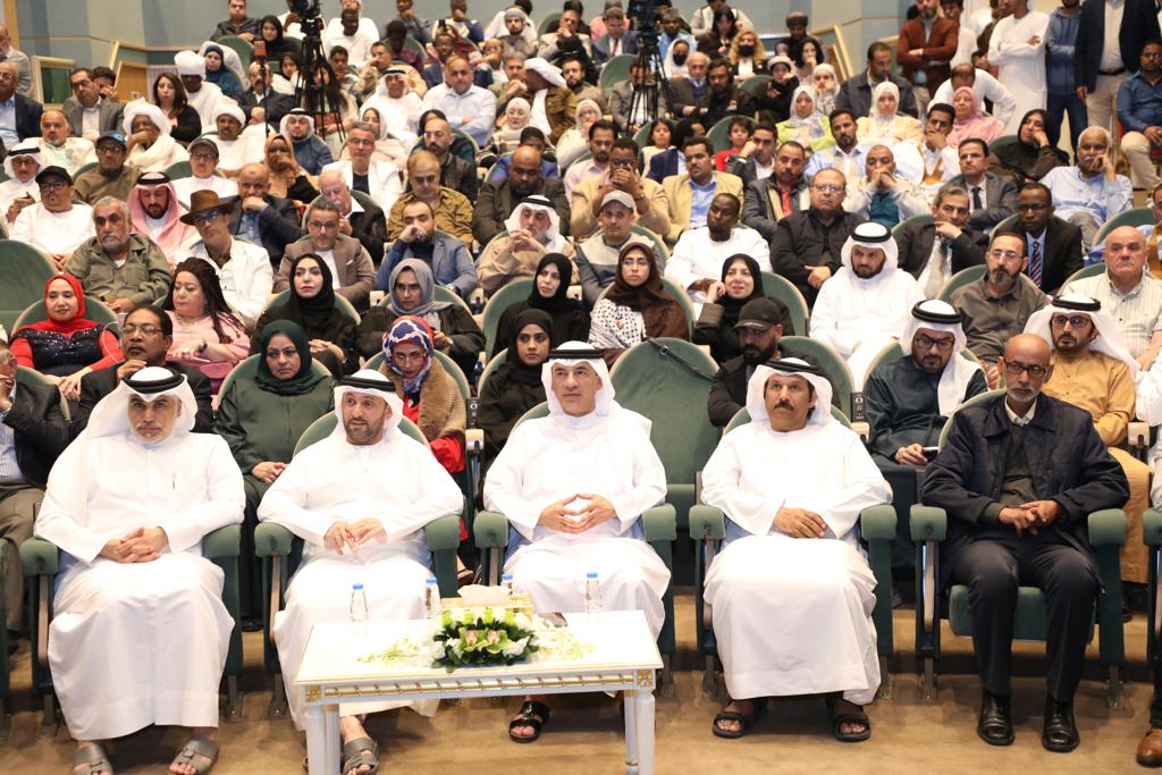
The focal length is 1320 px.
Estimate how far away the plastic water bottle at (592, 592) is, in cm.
416.4
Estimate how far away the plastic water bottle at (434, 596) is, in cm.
406.6
